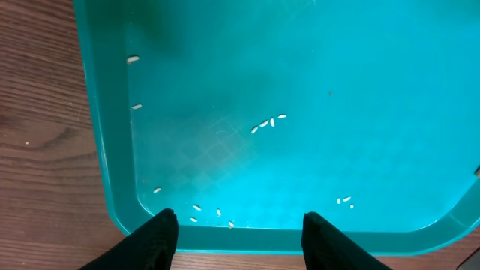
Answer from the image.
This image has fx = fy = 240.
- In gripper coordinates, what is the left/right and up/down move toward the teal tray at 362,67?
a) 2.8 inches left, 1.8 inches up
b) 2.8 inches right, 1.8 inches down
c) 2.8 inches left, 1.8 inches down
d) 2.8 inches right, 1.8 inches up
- d)
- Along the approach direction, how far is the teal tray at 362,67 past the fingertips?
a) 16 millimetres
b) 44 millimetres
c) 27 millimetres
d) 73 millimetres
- d)
